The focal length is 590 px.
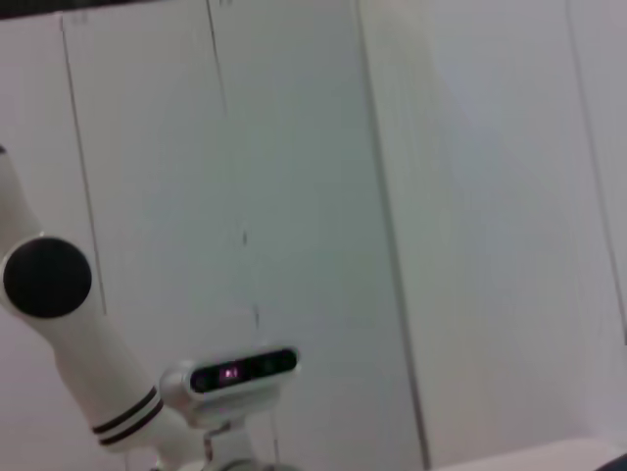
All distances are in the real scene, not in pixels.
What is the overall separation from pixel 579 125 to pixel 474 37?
0.27 meters

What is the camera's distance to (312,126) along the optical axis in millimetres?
1459

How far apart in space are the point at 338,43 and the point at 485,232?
0.69 m

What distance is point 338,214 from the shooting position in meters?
1.46

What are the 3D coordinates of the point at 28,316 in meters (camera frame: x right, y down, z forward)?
(-0.225, 0.061, 0.463)

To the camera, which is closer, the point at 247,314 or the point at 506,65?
the point at 506,65

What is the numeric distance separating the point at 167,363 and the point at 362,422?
19.88 inches

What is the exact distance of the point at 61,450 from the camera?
145.0 cm

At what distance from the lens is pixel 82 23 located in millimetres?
1422

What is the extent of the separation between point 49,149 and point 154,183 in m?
0.26

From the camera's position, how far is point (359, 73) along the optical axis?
1.46 m

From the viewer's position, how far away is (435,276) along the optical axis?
1236mm

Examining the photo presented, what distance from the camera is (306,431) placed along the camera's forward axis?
4.854 ft

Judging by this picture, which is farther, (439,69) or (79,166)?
(79,166)

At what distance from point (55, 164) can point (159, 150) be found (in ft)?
0.81

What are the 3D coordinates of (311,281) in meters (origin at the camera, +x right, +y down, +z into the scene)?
(-0.022, 0.108, 1.465)

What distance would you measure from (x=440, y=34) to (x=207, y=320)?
0.85m

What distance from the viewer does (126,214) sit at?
1443 mm

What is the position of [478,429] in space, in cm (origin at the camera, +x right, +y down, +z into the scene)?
(31.0, 37.5, 116.9)

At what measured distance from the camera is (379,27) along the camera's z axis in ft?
4.32

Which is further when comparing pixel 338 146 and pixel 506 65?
pixel 338 146
